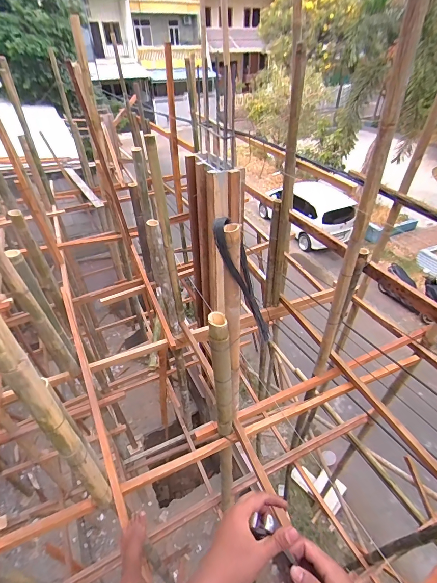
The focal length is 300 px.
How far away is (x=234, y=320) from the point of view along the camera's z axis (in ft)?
3.660

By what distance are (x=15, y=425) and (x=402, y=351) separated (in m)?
2.910

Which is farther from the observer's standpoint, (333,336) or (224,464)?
(224,464)

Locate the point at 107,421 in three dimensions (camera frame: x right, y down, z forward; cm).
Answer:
(-92.7, 108.9, 248.3)

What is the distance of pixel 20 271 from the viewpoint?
1.466 metres

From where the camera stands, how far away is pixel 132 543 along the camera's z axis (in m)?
1.164

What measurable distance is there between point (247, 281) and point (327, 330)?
999mm

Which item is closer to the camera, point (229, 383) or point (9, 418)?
point (229, 383)

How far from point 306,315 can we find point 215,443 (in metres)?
1.075

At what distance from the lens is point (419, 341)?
7.047 ft

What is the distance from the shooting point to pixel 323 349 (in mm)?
1938

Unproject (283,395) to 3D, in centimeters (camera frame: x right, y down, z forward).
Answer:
(39.7, 63.7, 181.5)

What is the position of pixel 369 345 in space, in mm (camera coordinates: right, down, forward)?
(851, 304, 1678)

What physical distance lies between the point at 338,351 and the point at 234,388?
35.12 inches

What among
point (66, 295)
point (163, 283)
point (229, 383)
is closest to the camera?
point (229, 383)

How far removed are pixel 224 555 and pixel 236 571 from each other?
20 millimetres

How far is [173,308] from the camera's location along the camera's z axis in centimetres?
204.6

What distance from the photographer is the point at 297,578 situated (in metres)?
0.398

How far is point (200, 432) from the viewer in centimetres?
166.0

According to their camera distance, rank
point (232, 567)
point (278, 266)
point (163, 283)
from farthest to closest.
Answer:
point (278, 266), point (163, 283), point (232, 567)

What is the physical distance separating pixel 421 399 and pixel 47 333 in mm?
2002

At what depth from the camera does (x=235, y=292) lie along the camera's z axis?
3.397 ft
